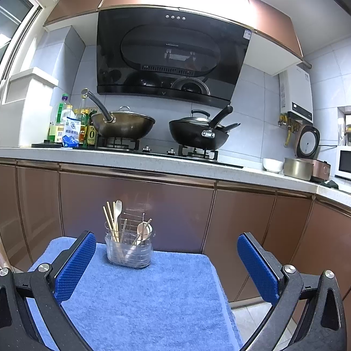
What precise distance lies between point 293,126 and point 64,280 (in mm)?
1531

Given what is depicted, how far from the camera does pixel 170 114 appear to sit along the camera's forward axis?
1.06 m

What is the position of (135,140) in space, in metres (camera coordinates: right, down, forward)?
(-0.201, -0.177, 0.813)

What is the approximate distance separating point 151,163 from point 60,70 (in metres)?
0.92

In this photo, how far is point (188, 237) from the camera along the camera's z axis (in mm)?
587

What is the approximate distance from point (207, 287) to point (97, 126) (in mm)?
789

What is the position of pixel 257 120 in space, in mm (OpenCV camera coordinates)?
(631, -425, 1125)

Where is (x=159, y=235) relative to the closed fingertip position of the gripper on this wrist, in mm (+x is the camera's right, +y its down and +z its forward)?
(-52, 172, 444)

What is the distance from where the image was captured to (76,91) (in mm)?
950

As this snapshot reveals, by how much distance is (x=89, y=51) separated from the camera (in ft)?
2.95

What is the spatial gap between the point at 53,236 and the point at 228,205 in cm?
72.4

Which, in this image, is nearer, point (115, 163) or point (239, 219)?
point (115, 163)

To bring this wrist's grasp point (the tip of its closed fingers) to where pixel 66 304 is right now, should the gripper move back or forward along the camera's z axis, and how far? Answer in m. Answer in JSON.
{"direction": "forward", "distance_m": 0.113}

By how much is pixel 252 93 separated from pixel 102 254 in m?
1.39

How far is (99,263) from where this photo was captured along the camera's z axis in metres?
0.44

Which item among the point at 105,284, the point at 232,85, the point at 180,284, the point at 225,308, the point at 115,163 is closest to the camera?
the point at 225,308

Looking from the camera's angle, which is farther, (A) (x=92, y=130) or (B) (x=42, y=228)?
(A) (x=92, y=130)

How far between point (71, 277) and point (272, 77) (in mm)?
1628

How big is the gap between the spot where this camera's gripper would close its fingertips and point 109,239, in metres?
0.39

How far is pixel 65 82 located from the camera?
812 millimetres

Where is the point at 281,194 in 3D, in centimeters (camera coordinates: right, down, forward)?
(46.0, 7.4, 61.0)

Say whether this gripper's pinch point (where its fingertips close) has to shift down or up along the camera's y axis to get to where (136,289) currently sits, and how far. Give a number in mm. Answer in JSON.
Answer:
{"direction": "down", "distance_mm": 266}

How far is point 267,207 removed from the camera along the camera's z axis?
60.9 cm

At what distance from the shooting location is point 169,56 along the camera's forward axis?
696mm

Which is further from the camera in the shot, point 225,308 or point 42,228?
point 42,228

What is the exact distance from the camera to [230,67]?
2.639 feet

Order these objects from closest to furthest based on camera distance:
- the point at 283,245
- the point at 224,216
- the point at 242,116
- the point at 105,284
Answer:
the point at 105,284 → the point at 224,216 → the point at 283,245 → the point at 242,116
